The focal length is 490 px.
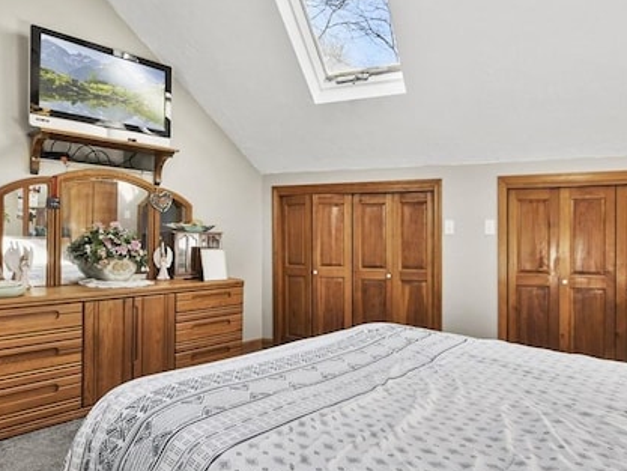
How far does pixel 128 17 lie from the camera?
3794 millimetres

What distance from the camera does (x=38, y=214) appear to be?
132 inches

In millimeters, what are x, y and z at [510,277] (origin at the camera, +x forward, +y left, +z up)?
(3818, -1561, -332)

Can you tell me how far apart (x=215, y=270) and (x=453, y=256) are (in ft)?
6.44

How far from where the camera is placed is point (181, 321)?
11.7 ft

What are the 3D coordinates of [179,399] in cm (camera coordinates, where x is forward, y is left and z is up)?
(138, 37, -45)

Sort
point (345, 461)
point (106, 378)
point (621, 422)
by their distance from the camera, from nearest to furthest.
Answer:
1. point (345, 461)
2. point (621, 422)
3. point (106, 378)

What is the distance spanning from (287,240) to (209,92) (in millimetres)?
1529

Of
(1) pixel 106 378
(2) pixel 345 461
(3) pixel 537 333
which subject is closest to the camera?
(2) pixel 345 461

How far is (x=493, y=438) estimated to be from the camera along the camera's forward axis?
1.17 m

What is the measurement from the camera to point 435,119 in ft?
12.2

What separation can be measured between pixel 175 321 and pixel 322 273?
60.9 inches

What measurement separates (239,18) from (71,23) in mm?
1154

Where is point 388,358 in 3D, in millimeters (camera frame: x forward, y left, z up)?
(1898, -294, -477)

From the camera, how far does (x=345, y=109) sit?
391cm

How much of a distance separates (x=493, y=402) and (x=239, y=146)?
3.72 m

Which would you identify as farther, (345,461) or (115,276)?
(115,276)

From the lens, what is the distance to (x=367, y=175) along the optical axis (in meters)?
4.40

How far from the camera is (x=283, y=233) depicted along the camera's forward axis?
4874mm

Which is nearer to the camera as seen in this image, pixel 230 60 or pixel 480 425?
pixel 480 425

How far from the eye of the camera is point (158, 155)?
3.92m

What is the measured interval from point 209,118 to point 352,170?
1.36 m

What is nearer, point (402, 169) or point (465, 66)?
point (465, 66)
